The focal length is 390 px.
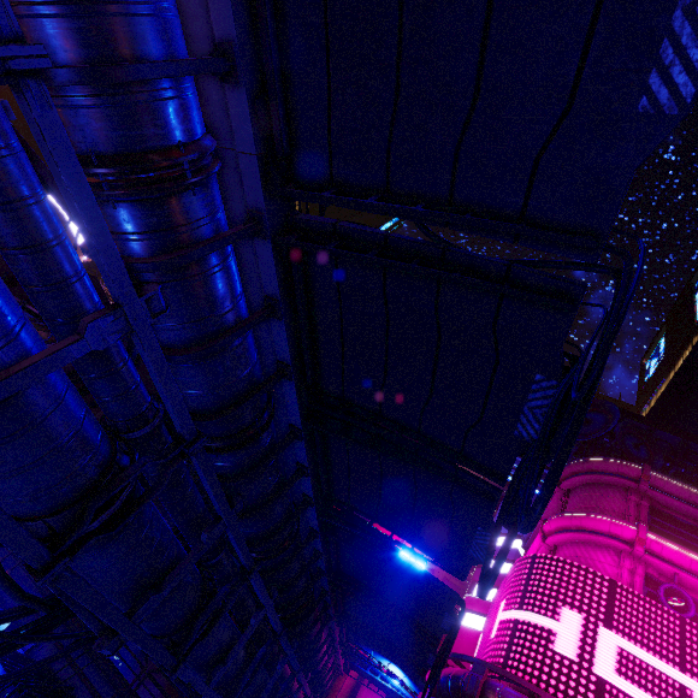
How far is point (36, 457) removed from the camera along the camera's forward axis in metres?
4.53

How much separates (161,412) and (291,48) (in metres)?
5.79

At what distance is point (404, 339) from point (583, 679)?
20.2 m

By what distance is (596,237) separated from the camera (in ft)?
12.5

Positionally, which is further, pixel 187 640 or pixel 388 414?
pixel 187 640

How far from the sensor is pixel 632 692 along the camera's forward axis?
16.6m

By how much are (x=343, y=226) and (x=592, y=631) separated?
22690 mm

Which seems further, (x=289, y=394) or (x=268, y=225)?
(x=289, y=394)

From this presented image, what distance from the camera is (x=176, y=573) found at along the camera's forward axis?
7.07 m

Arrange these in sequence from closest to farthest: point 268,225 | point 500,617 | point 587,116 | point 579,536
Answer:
point 587,116, point 268,225, point 500,617, point 579,536

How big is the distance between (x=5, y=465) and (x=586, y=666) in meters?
23.1

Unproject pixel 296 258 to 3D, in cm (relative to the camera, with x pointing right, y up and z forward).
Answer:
(-83, 148, 617)

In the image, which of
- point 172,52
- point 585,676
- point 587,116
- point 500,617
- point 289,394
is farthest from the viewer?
point 500,617

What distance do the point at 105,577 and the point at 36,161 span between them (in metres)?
6.05

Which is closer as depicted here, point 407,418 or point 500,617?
point 407,418

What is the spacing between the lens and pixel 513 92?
3.59 meters

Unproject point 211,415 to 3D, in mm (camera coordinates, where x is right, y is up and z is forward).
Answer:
(-2404, -1154, 6830)

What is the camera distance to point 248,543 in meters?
10.1

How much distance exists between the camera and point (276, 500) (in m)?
9.34

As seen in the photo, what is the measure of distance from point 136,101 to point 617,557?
29.2 meters

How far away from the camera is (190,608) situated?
8.30 meters

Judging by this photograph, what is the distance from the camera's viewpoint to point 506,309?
491cm

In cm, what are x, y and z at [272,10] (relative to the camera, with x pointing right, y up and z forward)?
(-85, 379, 420)
